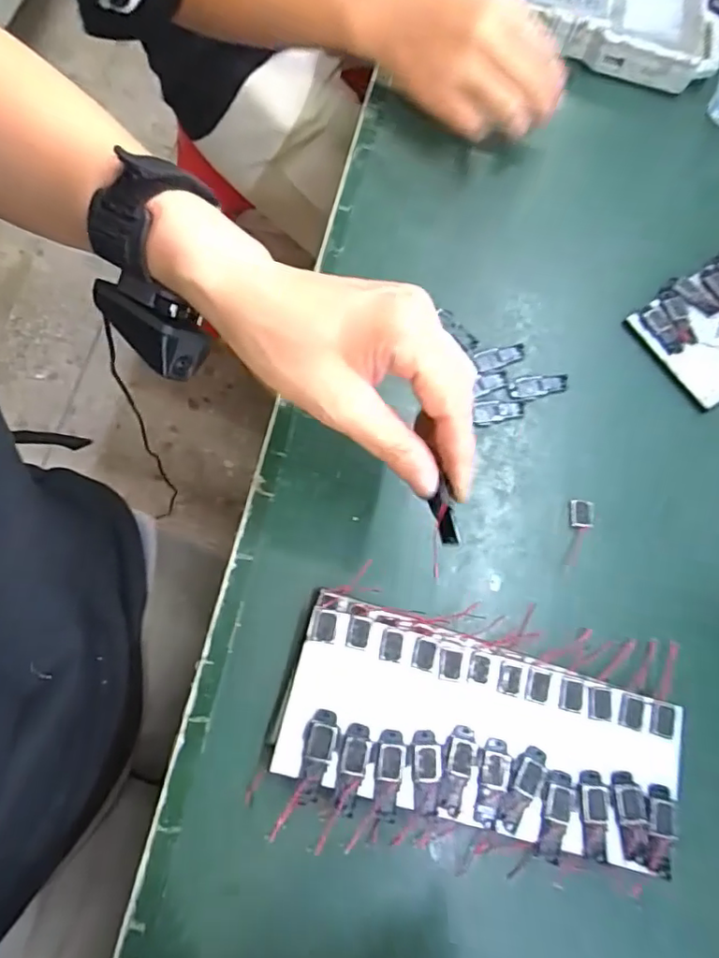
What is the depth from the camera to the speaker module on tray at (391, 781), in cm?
27.2
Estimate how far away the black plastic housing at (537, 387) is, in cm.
36.2
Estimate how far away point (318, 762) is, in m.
0.269
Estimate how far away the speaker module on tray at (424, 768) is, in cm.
27.4
